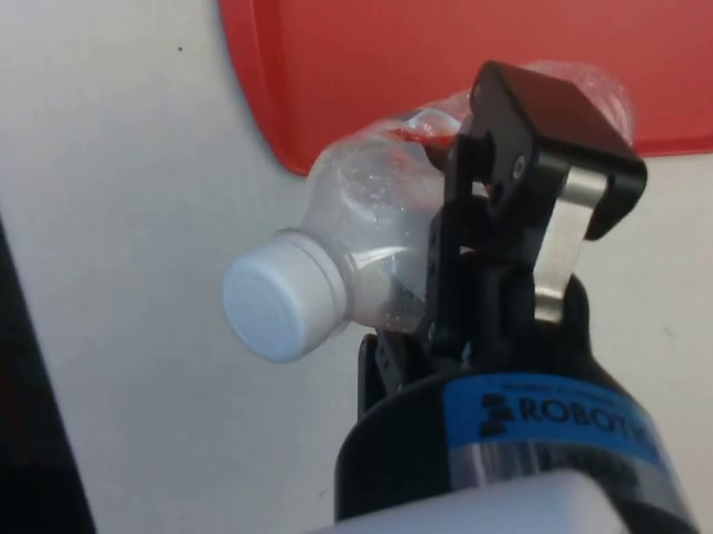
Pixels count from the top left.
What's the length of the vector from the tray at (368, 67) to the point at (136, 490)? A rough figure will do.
Best guess: 442 mm.

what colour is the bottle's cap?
white

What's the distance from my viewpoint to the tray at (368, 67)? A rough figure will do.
It's 484 mm away.

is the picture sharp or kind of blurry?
it's a bit soft and blurry overall.

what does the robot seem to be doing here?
gripping a plastic bottle

